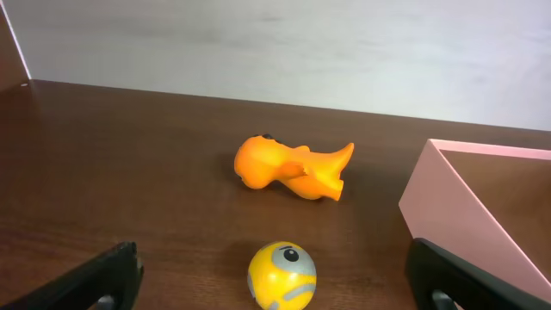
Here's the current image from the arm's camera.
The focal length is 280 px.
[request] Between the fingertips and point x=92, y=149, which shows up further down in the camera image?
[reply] the fingertips
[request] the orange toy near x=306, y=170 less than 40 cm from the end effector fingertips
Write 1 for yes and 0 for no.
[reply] 1
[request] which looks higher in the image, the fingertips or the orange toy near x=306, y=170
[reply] the orange toy near x=306, y=170
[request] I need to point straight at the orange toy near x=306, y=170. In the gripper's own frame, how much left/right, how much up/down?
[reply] right 3.4 cm; down 8.5 cm
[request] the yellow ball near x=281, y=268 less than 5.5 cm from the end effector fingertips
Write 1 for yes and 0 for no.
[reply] 0
